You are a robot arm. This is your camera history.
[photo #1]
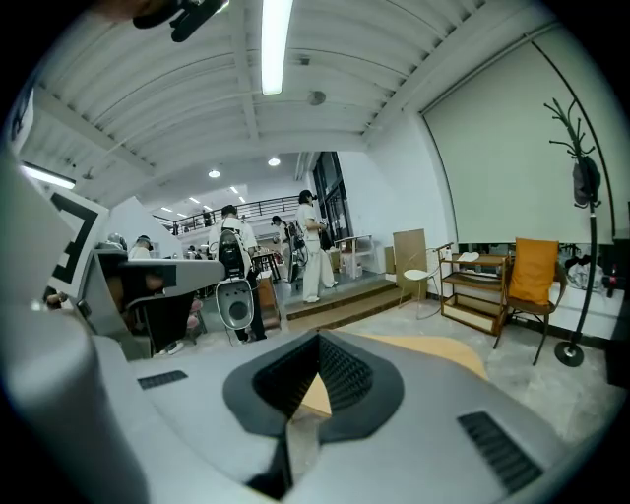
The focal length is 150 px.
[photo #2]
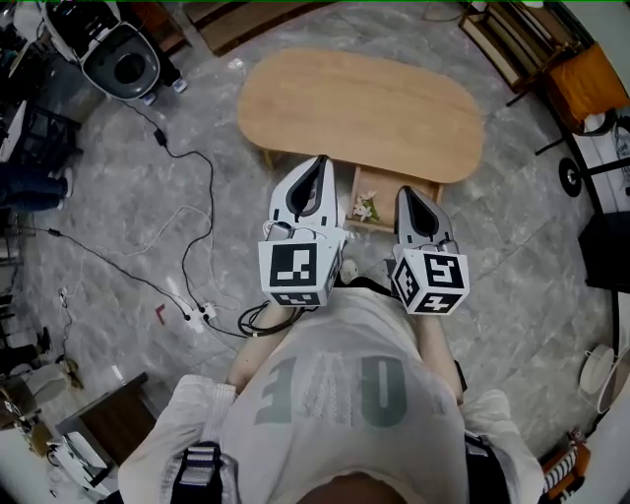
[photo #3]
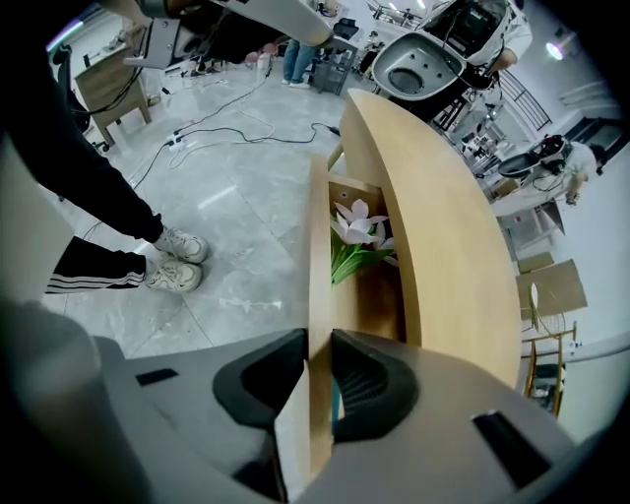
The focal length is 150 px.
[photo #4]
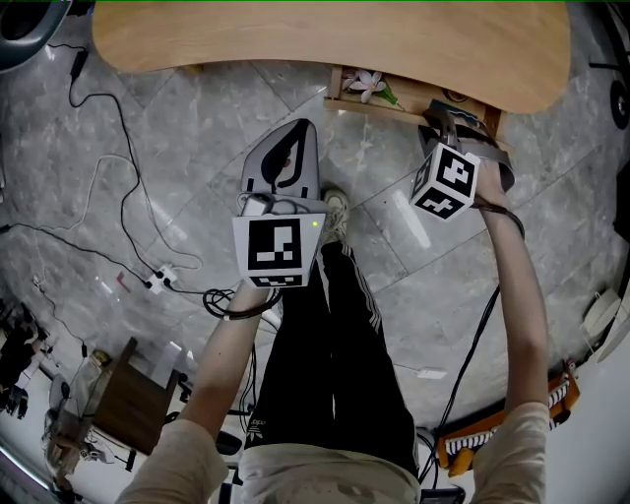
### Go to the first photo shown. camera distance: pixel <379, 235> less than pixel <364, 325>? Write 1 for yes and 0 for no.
0

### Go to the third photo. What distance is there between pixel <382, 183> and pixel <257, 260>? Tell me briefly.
The straight-line distance between pixel <382, 183> and pixel <257, 260> is 0.49 m.

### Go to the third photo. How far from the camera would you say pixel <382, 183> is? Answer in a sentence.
From where the picture was taken, pixel <382, 183> is about 0.15 m away.

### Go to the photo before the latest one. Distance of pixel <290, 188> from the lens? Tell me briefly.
Measured from the camera, pixel <290, 188> is 0.68 m away.

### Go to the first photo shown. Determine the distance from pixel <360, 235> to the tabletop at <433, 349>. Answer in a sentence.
Pixel <360, 235> and the tabletop at <433, 349> sit about 3.10 m from each other.

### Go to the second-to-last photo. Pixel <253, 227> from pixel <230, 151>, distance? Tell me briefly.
The distance of pixel <253, 227> from pixel <230, 151> is about 0.54 m.

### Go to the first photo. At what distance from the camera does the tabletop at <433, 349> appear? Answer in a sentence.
Measured from the camera, the tabletop at <433, 349> is 0.53 m away.

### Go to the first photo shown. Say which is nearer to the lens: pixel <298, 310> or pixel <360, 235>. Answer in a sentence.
In the depth comparison of pixel <298, 310> and pixel <360, 235>, the closer one is pixel <298, 310>.

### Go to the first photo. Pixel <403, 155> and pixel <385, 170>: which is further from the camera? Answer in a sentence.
Between pixel <403, 155> and pixel <385, 170>, the greater distance from the camera belongs to pixel <385, 170>.

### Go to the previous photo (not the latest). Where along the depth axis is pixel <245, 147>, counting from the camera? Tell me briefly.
The camera's distance to pixel <245, 147> comes out to 0.70 m.

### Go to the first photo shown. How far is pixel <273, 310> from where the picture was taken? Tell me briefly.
The camera sees pixel <273, 310> at a depth of 1.98 m.

